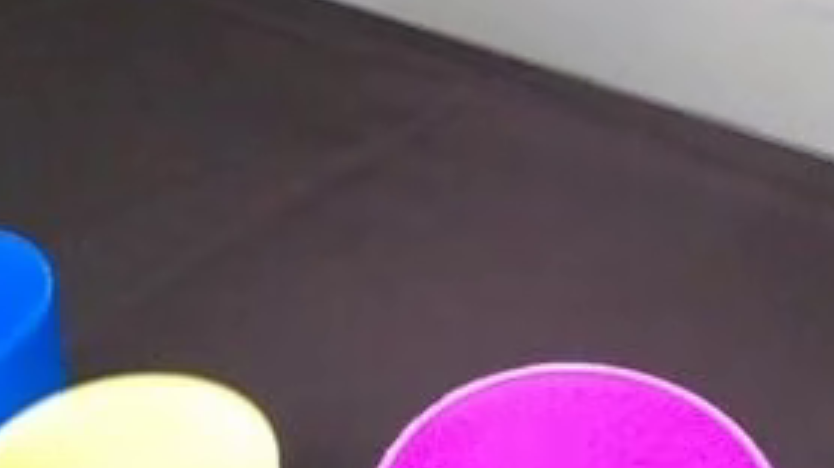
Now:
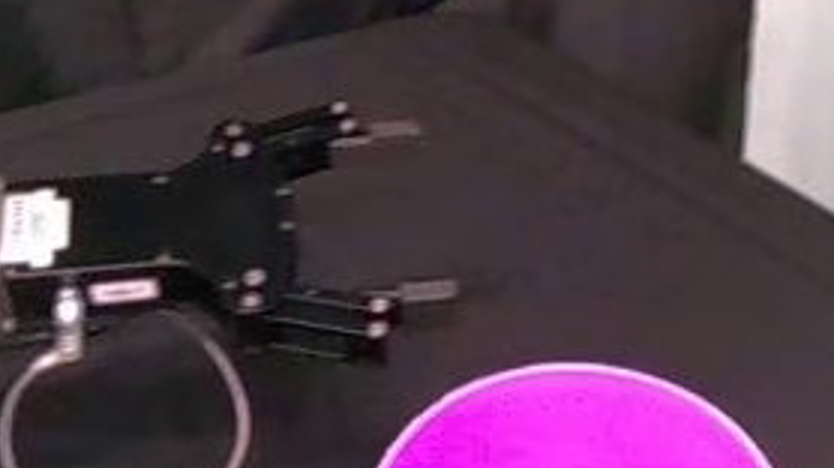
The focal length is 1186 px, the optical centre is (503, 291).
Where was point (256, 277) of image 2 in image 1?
out of view
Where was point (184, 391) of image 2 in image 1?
out of view
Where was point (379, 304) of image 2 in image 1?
out of view
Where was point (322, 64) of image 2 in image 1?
out of view
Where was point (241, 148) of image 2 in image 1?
out of view
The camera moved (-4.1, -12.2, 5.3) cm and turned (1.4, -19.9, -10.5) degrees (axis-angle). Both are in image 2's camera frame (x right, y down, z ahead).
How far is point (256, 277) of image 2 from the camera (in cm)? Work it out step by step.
In image 1: out of view, so can't triangulate
Estimated depth ≈ 39.3 cm
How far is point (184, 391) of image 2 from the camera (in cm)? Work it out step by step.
In image 1: out of view, so can't triangulate
Estimated depth ≈ 52.8 cm
